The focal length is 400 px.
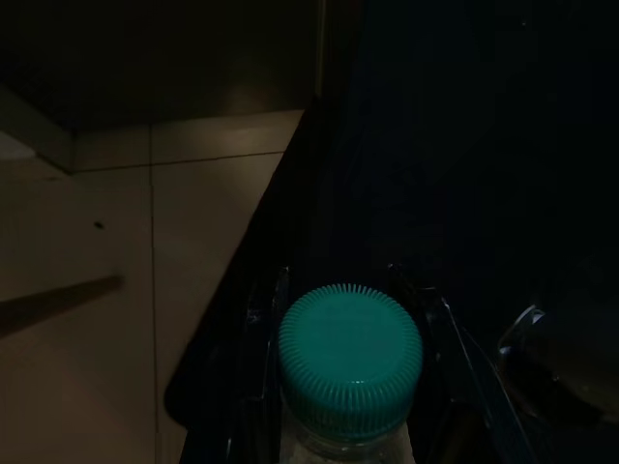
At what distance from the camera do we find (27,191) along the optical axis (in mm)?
735

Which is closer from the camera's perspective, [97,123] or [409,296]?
[409,296]

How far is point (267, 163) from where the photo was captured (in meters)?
0.720

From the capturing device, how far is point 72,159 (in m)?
0.745

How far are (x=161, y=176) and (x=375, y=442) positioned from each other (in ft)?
2.403

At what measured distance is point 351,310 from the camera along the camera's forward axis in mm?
77

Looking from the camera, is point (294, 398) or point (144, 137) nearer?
point (294, 398)

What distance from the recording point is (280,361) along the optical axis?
7.3cm

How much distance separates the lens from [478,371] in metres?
0.071

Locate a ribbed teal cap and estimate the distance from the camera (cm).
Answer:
(350, 350), 7.0 cm

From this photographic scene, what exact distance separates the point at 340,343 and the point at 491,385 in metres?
0.028

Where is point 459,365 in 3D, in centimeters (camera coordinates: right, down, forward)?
(2.7, 2.4, 7.1)

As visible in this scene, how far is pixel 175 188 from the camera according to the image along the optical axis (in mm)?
722

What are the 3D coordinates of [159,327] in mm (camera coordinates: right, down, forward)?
(-261, 163, 664)

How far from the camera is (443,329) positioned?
0.078m

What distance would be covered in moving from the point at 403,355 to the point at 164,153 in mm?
749

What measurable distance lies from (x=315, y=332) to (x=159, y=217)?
2.285 ft
